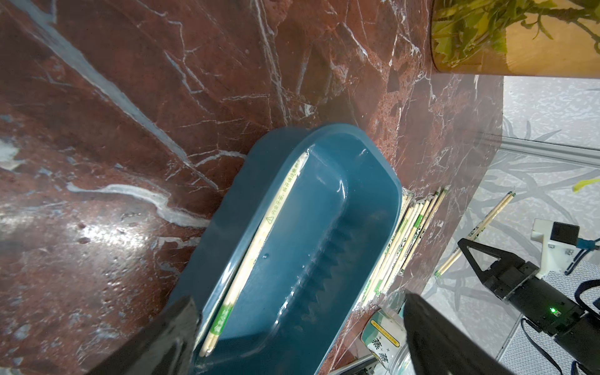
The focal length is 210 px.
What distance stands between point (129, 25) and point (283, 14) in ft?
0.301

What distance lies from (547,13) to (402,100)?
5.08 inches

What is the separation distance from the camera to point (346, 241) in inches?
9.36

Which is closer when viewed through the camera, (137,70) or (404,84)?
(137,70)

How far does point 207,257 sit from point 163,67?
0.346 ft

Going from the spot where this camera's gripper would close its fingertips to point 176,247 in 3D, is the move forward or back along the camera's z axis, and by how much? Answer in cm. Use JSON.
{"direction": "forward", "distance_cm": 5.8}

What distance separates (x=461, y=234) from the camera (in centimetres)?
71.6

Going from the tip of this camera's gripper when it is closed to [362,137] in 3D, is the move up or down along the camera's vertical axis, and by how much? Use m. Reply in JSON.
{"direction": "up", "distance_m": 0.079}

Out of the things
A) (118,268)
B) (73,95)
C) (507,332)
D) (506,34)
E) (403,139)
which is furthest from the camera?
(507,332)

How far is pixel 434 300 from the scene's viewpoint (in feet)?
2.366

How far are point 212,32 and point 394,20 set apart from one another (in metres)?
0.184

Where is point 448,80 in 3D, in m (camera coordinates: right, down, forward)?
(0.229, -0.153, 0.322)

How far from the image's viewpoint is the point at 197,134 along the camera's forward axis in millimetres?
137

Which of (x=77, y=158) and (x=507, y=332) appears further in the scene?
(x=507, y=332)

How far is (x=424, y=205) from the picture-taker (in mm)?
427

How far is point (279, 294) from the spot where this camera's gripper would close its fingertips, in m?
0.155

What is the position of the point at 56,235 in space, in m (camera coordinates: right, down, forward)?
(-0.130, 0.025, 0.112)

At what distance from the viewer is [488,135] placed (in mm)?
559

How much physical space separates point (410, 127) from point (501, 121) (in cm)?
50.4

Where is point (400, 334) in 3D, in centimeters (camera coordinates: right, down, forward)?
(20.4, 27.8, 42.1)

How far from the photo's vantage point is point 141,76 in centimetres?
11.2

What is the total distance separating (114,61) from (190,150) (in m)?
0.053

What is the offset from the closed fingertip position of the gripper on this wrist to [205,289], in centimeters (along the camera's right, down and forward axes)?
(-5.0, 0.1, 1.7)

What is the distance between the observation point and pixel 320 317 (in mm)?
226

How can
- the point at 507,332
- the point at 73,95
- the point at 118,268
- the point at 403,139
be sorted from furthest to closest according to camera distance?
the point at 507,332
the point at 403,139
the point at 118,268
the point at 73,95

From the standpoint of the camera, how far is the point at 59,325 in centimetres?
12.5
